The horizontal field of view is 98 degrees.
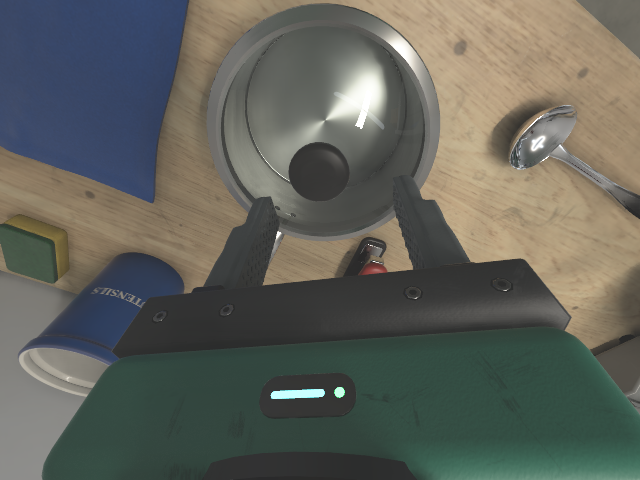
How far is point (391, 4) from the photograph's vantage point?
24.0 cm

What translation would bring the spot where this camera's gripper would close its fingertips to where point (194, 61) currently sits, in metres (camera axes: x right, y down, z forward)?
(-0.129, -0.151, 0.108)

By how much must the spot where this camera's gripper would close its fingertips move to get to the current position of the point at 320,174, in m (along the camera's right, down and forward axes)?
(-0.007, -0.020, 0.019)

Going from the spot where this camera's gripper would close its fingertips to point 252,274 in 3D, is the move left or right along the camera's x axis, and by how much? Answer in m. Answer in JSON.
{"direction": "left", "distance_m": 0.037}

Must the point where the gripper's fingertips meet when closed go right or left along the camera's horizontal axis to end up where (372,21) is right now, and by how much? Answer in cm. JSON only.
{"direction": "right", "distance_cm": 2.5}

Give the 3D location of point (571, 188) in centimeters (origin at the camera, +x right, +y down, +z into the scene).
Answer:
(30.0, -6.1, 33.4)

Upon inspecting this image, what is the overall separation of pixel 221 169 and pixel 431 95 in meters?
0.169

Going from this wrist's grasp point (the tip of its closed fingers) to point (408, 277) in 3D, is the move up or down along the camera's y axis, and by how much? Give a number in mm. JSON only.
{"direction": "down", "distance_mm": 32}

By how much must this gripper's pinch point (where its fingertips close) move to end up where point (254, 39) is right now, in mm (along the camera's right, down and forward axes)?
(-49, -105, 14)

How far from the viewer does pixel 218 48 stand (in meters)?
0.264

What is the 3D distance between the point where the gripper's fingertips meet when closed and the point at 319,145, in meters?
0.039

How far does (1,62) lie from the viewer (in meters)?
0.276

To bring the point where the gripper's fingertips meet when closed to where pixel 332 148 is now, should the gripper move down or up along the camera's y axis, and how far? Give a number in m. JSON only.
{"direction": "up", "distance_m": 0.035}

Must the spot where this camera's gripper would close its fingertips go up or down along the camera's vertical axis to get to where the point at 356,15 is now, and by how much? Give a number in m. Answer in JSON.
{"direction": "up", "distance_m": 0.113}

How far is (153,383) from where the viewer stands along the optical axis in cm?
6.3

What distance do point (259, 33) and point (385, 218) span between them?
0.167m

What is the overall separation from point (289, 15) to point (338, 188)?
0.108 metres

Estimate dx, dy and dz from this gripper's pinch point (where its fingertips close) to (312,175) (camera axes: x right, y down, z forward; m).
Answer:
(-0.012, -0.020, 0.020)

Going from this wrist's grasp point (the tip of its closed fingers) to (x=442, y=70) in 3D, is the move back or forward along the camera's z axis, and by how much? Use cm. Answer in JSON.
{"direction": "forward", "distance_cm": 10.4}

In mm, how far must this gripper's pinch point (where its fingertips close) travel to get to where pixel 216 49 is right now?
215
